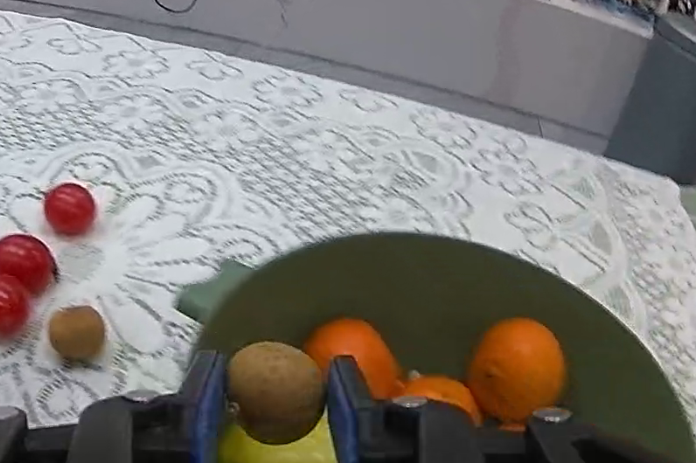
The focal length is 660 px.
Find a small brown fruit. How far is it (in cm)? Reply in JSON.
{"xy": [275, 382], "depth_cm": 14.3}
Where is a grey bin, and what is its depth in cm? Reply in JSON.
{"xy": [692, 70], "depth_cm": 119.6}
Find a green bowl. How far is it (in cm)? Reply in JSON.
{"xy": [430, 295], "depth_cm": 29.4}
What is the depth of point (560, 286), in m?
0.276
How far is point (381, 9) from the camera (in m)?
1.549
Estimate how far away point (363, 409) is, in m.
0.111
